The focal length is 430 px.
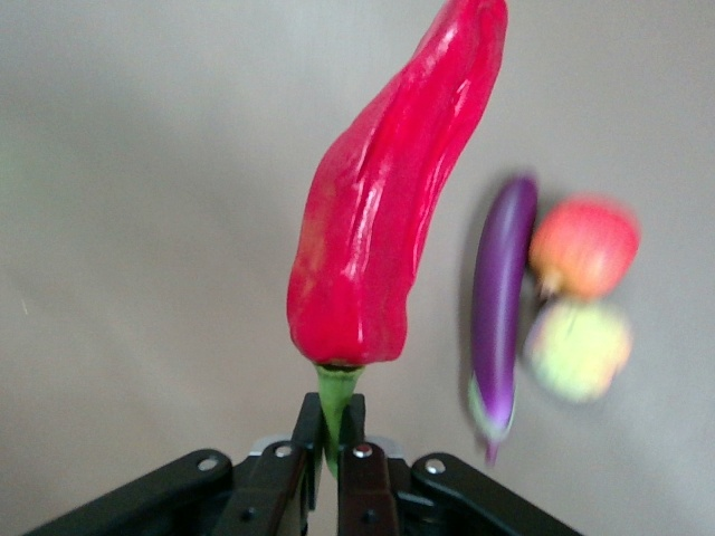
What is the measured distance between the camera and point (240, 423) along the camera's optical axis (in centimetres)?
41.5

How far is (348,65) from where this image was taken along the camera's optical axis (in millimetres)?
389

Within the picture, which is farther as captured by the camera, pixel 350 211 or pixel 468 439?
pixel 468 439

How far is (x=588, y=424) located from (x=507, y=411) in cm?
8.4

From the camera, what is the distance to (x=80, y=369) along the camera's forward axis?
0.431m

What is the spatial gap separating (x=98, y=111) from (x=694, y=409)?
1.997 feet

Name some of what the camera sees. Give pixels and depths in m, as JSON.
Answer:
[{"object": "pepper", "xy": [391, 200], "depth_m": 0.115}]

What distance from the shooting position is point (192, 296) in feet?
1.360

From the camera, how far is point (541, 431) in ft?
1.264

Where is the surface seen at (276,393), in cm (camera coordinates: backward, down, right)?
(-41.0, 11.4, -8.0)

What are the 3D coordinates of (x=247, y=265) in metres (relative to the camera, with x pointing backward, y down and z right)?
(-0.407, -0.007, -0.107)

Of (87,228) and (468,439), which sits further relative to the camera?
(87,228)

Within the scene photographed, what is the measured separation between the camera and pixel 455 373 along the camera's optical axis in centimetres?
39.1

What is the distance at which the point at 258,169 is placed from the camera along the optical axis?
402 millimetres

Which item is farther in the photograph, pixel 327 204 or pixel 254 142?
pixel 254 142

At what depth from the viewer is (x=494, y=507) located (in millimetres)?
94

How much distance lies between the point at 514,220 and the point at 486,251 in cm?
3.3

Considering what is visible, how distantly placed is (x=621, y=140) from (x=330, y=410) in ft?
1.181
